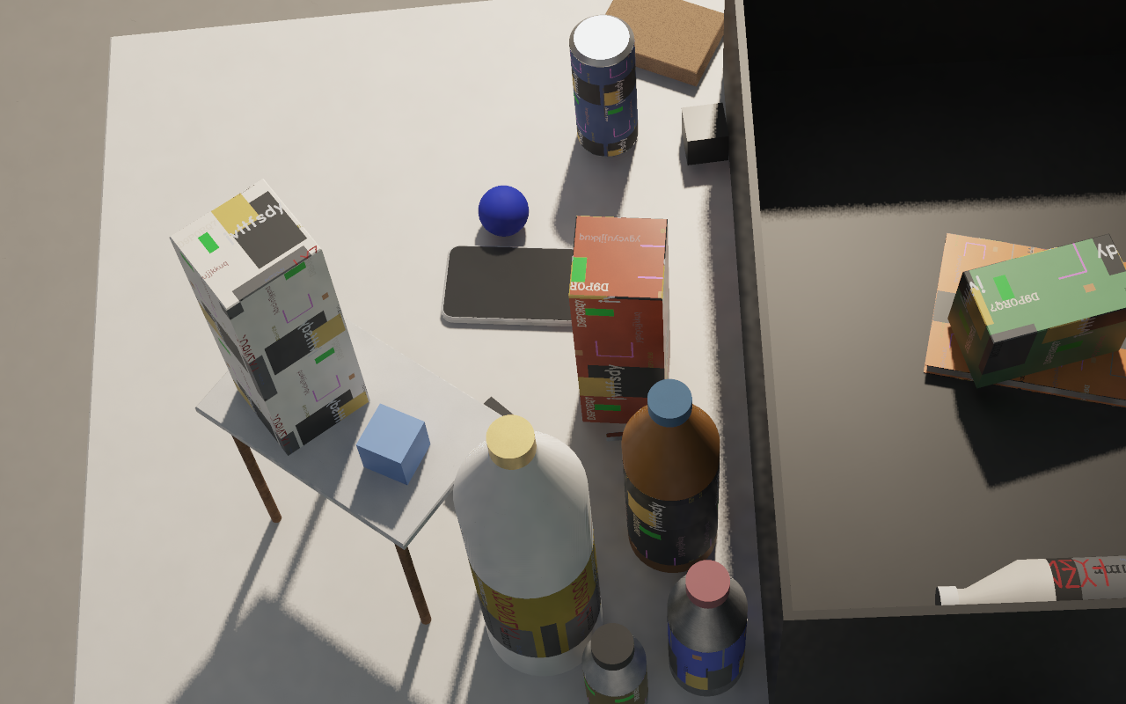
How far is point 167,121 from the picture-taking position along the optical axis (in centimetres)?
167.9

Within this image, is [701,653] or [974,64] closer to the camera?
[701,653]

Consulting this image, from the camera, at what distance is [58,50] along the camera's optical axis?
2867 millimetres

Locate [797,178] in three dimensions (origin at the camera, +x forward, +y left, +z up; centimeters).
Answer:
(160.6, -19.9, 14.8)

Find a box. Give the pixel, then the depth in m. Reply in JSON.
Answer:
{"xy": [274, 314], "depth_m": 1.161}

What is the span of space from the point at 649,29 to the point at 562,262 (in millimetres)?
245

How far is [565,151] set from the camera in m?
1.64

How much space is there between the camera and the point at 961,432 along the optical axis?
1.48 metres

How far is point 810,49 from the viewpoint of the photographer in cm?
163.6

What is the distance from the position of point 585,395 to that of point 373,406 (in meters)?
0.21

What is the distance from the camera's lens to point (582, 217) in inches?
53.82

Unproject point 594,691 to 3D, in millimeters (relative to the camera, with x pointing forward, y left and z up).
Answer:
(1335, -22, -239)

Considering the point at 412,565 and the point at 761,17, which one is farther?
the point at 761,17

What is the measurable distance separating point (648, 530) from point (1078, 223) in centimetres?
47.2

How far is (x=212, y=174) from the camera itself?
1.65m

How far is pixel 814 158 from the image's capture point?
161.4cm

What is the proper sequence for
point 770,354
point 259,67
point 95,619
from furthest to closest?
1. point 259,67
2. point 95,619
3. point 770,354

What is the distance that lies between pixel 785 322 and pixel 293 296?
51.3 cm
